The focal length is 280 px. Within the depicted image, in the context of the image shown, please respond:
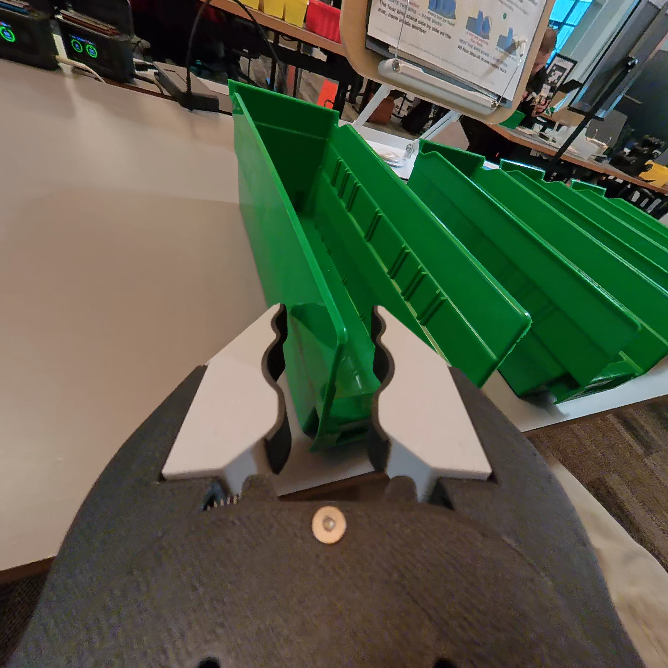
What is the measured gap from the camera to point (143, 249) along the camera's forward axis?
228 mm

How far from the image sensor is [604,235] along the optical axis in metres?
0.299

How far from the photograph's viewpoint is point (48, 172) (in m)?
0.252

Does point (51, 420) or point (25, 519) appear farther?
point (51, 420)

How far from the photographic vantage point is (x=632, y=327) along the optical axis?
0.169 m

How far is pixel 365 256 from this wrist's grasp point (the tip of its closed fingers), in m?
0.102

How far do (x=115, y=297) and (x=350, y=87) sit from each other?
5.910 m

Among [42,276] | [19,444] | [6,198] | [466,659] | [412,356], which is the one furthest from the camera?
[6,198]

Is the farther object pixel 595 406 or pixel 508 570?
pixel 595 406

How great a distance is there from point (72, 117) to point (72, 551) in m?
0.470

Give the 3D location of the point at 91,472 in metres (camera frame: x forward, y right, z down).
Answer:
(0.131, -0.113, 0.065)

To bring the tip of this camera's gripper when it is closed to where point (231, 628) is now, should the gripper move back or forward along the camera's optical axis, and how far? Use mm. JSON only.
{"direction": "back", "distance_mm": 113}

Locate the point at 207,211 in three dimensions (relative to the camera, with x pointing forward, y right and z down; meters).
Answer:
(0.285, -0.129, -0.125)

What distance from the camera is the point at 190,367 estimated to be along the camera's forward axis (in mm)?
177

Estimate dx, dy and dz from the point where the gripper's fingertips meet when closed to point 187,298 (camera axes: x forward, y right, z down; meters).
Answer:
(0.057, -0.110, -0.012)

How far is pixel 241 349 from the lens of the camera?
3.94 inches

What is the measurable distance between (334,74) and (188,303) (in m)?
1.914

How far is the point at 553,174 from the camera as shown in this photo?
266.0cm

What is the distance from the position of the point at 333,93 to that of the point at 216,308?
3409 millimetres

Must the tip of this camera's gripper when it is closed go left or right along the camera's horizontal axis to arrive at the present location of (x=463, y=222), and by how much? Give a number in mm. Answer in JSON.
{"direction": "right", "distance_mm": 128}

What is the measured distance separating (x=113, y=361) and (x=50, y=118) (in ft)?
1.112

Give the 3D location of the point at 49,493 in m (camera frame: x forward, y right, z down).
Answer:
(0.122, -0.124, 0.070)

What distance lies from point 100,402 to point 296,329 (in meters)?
0.113

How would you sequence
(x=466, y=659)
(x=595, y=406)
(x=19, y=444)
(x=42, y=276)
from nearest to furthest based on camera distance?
(x=466, y=659) < (x=19, y=444) < (x=42, y=276) < (x=595, y=406)

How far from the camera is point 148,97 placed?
0.420 meters

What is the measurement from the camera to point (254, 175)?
20.2cm

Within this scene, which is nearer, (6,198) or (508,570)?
(508,570)
